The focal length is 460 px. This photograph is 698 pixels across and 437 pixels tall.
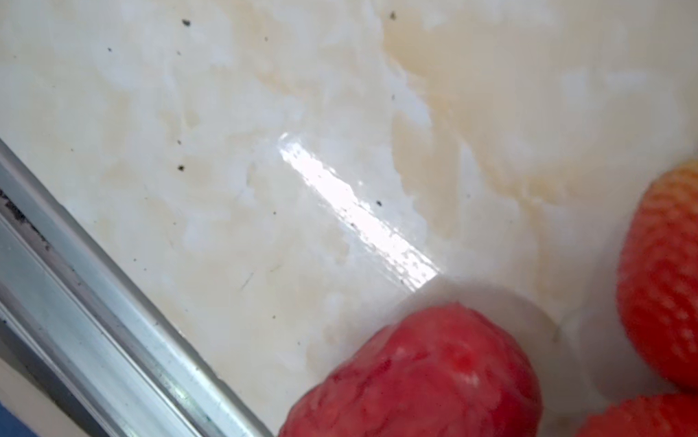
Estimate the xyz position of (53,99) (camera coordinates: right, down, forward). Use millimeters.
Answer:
(-93, -35, 154)

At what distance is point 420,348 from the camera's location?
0.095 metres

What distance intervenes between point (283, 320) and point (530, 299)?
0.068 metres

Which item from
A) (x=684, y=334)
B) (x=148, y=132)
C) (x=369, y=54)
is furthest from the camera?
(x=148, y=132)

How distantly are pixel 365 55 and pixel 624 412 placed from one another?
88mm

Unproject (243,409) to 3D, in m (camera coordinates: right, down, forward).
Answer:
(-0.032, 0.056, 0.146)

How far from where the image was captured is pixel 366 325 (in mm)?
124

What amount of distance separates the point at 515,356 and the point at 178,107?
0.359ft

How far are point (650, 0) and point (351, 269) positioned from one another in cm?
8.6

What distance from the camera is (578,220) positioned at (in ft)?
0.325

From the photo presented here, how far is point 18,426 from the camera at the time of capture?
0.162 m

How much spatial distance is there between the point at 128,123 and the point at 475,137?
0.338 ft

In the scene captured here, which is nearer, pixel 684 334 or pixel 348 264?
pixel 684 334

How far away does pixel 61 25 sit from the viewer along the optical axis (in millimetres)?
148

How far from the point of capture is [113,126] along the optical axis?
0.147 metres

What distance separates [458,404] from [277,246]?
0.212ft

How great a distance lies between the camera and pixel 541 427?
0.358 feet

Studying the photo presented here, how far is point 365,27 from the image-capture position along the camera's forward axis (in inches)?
4.38

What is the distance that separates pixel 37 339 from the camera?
0.178m

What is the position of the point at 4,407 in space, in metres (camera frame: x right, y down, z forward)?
(-0.116, 0.061, 0.163)

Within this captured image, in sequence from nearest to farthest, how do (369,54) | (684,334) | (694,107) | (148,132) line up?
1. (684,334)
2. (694,107)
3. (369,54)
4. (148,132)

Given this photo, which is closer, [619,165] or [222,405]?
[619,165]
